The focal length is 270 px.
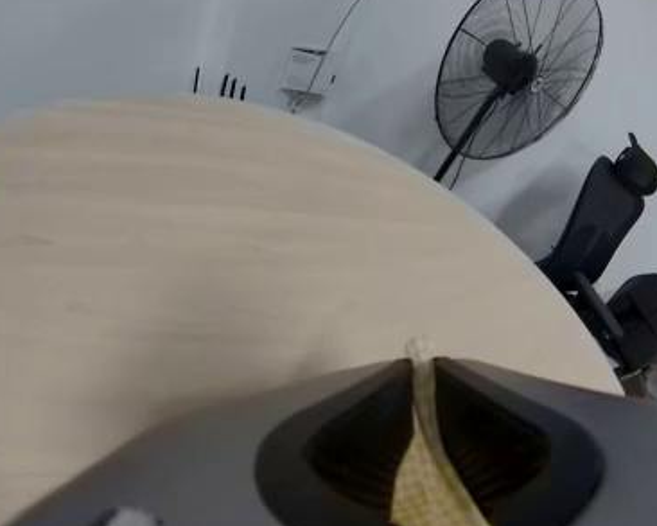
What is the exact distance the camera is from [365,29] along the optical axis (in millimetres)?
1038

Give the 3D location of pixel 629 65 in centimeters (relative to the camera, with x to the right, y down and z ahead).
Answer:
(126.3, -87.3, 49.5)

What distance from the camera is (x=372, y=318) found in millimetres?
251

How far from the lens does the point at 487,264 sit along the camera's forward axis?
34.5cm

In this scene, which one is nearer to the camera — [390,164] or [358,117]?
[390,164]

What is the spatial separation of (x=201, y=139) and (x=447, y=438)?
16.10 inches

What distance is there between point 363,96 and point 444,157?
1.808 ft

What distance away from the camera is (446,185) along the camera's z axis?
1.32 m

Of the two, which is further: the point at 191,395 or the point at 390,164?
the point at 390,164

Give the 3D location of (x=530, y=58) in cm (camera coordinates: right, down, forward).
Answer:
(63.8, -69.7, 57.2)

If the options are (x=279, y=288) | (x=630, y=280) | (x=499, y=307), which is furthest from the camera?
(x=630, y=280)

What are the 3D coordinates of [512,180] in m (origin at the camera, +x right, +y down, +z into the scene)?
(0.941, -0.425, 1.129)

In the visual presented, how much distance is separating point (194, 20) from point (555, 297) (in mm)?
1189

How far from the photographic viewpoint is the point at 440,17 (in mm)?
848

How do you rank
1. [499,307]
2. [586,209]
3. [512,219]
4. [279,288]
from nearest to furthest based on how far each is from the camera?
1. [279,288]
2. [499,307]
3. [586,209]
4. [512,219]

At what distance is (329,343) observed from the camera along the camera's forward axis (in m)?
0.23

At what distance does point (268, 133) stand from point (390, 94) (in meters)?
1.10

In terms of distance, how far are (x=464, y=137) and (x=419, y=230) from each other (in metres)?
0.79

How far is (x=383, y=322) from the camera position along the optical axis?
0.822 feet

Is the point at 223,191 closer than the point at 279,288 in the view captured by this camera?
No

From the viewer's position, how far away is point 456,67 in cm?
59.5

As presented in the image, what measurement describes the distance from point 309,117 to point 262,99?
0.38m

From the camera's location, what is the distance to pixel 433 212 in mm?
390
